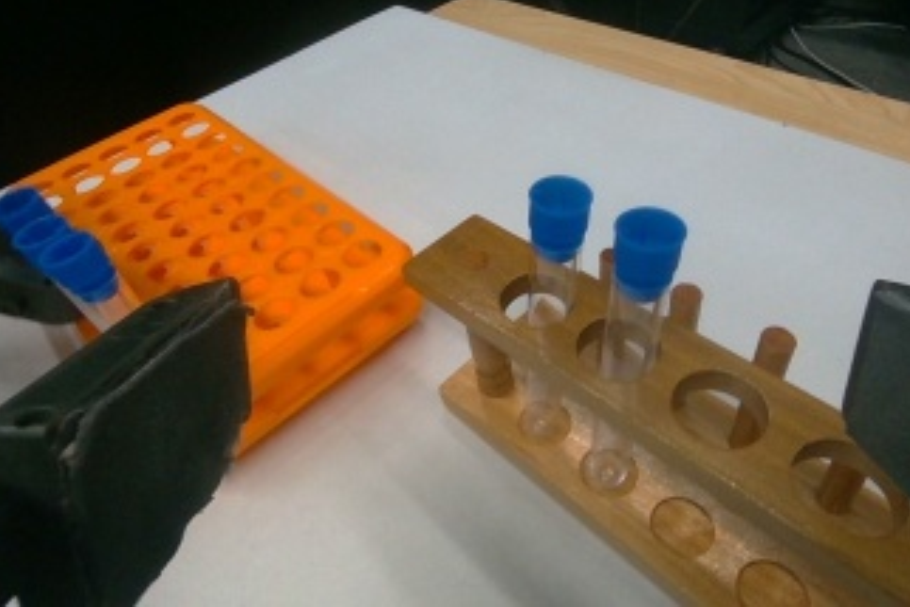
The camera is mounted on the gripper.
Query: The orange rack at pixel x=199, y=207 lands on which side, left or right, if the image is flipped side-to-side?
A: left B: right
Result: B
Query: If the wooden tube rack at pixel x=758, y=518 were nudged toward the picture's centre line, which way would it travel, right or left?
A: left B: right
Result: A
